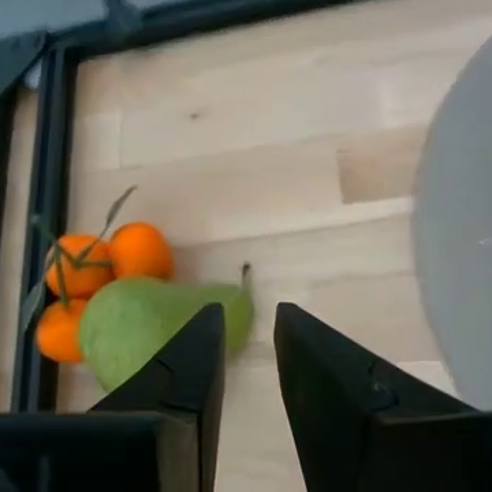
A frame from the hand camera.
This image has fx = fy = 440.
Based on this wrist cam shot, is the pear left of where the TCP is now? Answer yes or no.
yes
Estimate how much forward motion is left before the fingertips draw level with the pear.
10 centimeters forward.
